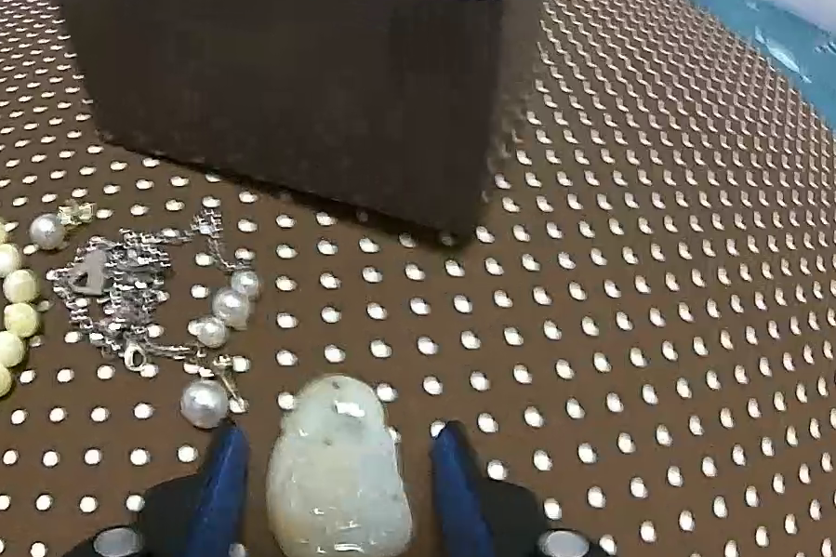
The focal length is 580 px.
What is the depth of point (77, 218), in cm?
17.3
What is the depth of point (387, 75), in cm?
12.8
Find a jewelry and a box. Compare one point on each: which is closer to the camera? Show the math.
Jewelry: at (113, 290), depth ≈ 15.5 cm
Box: at (351, 51), depth ≈ 12.6 cm
Compare the depths: 12.6 < 15.5
Closer to the camera: box
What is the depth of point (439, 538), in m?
0.117
